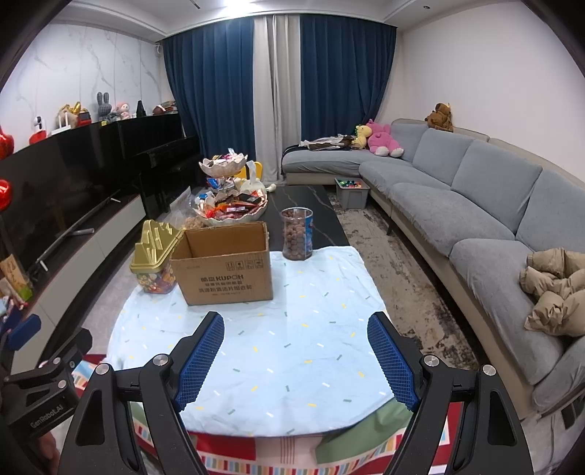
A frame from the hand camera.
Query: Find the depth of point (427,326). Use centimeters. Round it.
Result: 90 centimeters
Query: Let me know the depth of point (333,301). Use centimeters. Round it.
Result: 55 centimeters
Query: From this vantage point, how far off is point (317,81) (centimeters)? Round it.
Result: 220 centimeters
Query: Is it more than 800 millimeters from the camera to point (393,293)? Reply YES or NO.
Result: YES
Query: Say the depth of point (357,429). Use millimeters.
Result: 284 millimeters
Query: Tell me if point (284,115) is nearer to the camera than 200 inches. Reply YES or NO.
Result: YES
